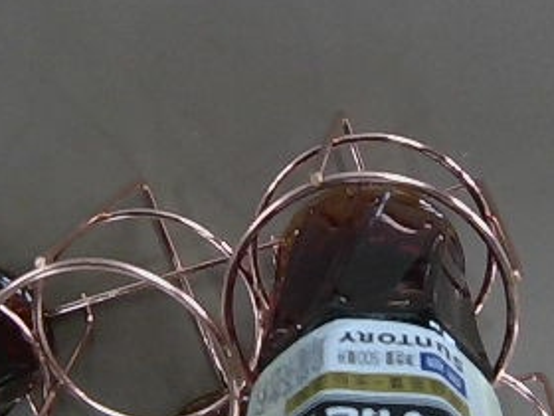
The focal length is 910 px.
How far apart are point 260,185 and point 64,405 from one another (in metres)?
0.138

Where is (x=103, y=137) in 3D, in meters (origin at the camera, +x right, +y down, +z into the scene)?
(-0.073, -0.029, 0.386)

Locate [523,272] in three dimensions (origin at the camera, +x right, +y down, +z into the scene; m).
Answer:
(0.109, 0.028, 0.402)

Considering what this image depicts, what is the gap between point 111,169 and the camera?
1.278 feet

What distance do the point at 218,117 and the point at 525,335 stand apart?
0.168m

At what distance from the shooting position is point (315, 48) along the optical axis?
375 mm

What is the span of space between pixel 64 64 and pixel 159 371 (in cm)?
14.3

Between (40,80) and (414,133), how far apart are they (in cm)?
15.7

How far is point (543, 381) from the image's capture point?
410mm

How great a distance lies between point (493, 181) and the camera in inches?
15.36

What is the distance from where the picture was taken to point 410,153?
38.6 centimetres

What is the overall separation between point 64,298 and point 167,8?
134 mm

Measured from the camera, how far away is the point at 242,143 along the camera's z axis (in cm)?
38.6

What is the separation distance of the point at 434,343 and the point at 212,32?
0.201m

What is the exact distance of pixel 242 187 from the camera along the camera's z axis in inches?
15.41

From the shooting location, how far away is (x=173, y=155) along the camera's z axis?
1.272 feet

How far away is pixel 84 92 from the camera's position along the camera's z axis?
380 millimetres

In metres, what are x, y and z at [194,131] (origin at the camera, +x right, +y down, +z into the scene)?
(-0.034, -0.032, 0.385)
